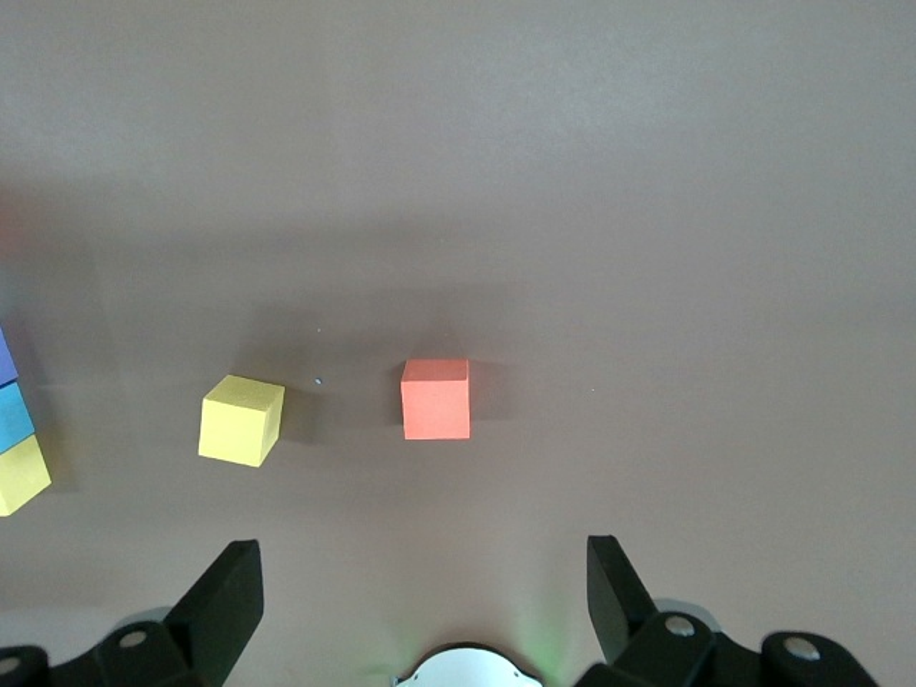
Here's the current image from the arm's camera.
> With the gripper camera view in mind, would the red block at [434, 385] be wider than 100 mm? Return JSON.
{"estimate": false}
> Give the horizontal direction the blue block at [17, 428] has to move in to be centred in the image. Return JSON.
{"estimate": "right"}
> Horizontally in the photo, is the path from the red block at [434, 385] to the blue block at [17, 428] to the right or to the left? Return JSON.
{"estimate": "left"}
